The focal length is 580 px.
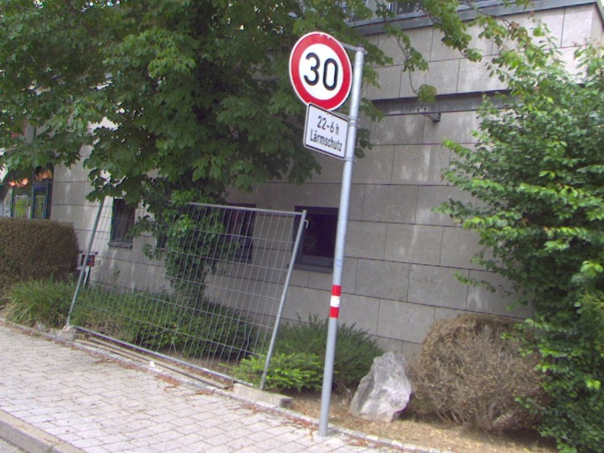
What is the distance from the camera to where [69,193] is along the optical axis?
42.5ft

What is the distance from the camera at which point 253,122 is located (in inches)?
256

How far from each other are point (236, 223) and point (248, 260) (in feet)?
5.57

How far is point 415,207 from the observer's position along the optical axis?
7.70 m

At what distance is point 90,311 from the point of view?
25.0 ft

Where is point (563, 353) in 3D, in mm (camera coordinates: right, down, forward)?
(2217, 1036, 4842)

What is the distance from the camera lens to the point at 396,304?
7734mm

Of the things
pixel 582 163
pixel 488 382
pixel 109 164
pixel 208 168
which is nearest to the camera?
pixel 582 163

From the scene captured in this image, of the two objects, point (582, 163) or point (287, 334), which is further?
point (287, 334)

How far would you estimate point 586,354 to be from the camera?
4754 mm

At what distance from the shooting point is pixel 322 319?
8359 millimetres

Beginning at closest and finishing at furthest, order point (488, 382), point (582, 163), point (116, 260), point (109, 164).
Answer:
point (582, 163) < point (488, 382) < point (109, 164) < point (116, 260)

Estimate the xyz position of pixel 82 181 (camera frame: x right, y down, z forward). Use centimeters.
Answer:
(-476, -93, 1255)

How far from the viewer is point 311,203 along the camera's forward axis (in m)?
8.64

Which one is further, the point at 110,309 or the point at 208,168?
the point at 110,309

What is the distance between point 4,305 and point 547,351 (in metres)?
8.07

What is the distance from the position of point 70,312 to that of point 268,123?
3.91 meters

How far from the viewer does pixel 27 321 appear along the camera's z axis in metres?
8.07

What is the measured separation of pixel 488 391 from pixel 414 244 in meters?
2.81

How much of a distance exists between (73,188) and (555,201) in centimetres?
1083

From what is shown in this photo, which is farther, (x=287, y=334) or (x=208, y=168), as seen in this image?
(x=287, y=334)

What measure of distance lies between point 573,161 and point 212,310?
17.6 feet

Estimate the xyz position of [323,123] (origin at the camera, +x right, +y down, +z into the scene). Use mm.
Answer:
(162, -766, 4550)
